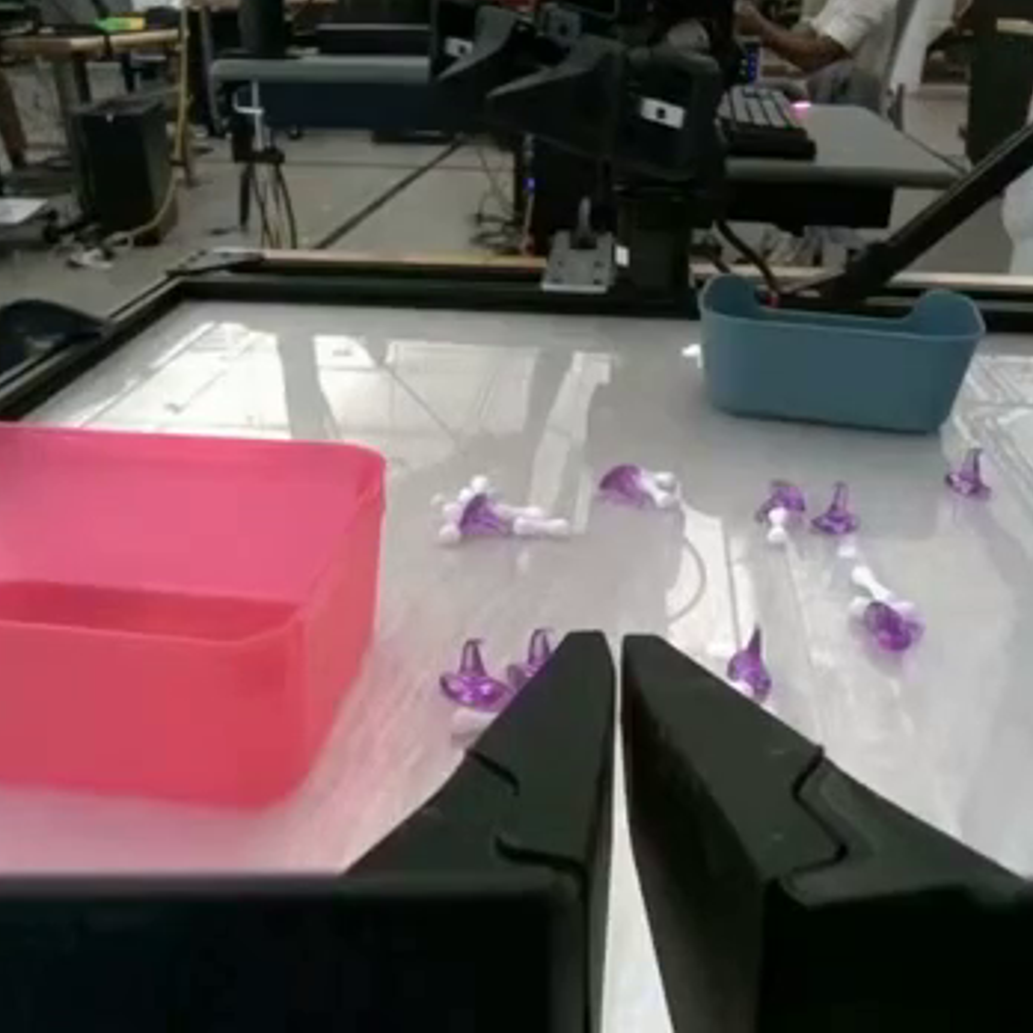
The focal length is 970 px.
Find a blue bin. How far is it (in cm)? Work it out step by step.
Position in the image: (850, 369)
Endpoints: (701, 346), (967, 364)
Size in the image = √((967 − 701)² + (364 − 346)²) = 267 px
Actual size ≈ 14.1 cm
Distance = focal length × actual size / size in the image = 970 × 14.1 / 267 = 51.2 cm
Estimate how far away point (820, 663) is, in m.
0.353
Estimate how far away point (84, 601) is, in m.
0.379
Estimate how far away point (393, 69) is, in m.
1.013
